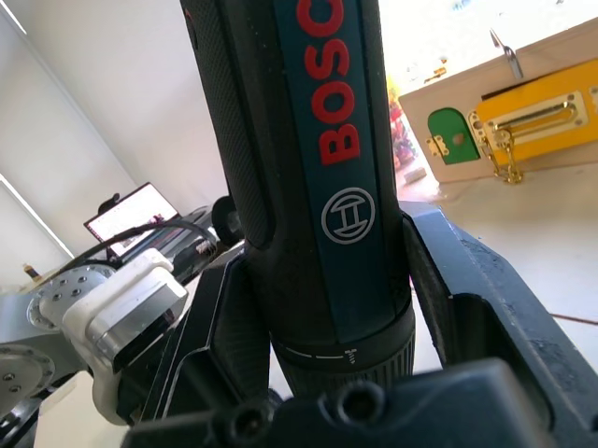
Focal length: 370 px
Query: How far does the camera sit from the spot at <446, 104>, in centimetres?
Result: Roughly 41.2 centimeters.
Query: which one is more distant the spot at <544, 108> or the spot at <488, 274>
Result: The spot at <544, 108>.
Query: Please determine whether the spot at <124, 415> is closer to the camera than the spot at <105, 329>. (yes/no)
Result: No.
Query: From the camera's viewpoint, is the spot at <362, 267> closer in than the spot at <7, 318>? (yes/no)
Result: Yes.
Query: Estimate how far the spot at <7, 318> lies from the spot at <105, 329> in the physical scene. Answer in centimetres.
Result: Roughly 10.8 centimeters.
